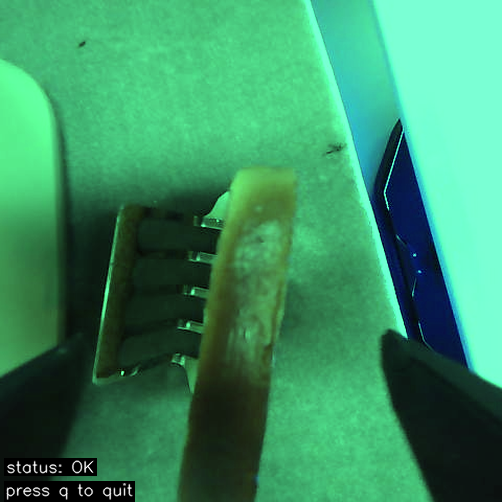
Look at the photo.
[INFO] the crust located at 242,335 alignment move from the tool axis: right: 0.1 cm; up: 1.7 cm
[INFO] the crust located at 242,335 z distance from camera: 10.5 cm
